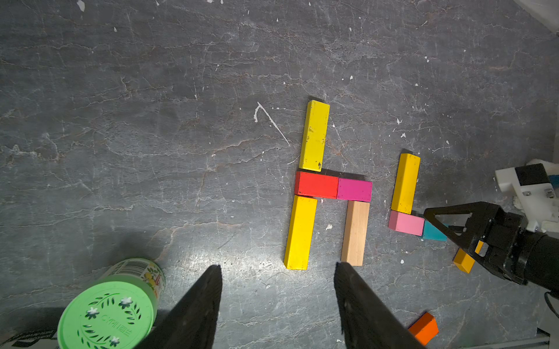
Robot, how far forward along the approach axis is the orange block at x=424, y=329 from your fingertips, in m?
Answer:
~0.114m
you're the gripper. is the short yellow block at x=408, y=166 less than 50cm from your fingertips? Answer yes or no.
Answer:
yes
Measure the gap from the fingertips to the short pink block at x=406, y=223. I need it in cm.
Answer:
~30.2cm
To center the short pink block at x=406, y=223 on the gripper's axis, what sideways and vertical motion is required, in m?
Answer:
right by 0.205m, then down by 0.129m
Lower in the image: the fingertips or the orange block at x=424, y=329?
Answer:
the orange block at x=424, y=329
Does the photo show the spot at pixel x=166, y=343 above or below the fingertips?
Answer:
below
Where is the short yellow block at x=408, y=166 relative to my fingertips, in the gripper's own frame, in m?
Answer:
right by 0.211m, then down by 0.054m, then forward by 0.222m
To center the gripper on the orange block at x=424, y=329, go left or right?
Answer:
right
